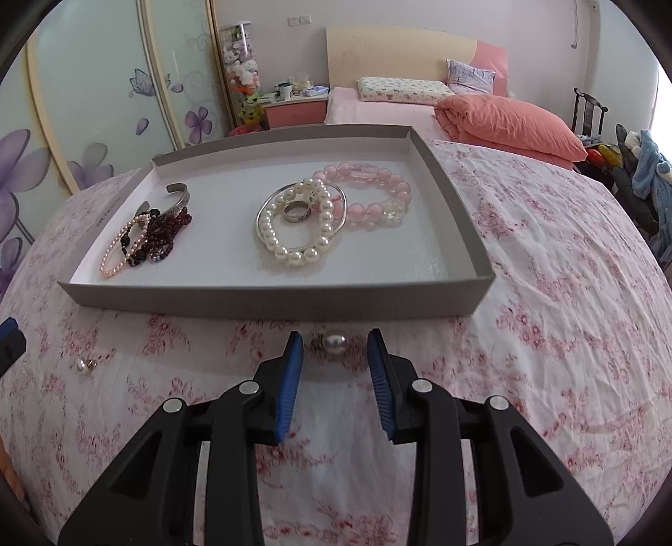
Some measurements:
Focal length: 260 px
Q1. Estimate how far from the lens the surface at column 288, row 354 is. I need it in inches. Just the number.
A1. 3.9

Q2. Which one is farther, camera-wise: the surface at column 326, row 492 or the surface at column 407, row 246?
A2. surface at column 407, row 246

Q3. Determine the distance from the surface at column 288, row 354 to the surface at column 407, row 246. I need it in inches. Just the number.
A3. 4.2

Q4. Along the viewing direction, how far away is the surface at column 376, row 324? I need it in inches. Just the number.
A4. 5.3

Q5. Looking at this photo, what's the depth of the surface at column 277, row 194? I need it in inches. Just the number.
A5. 8.2

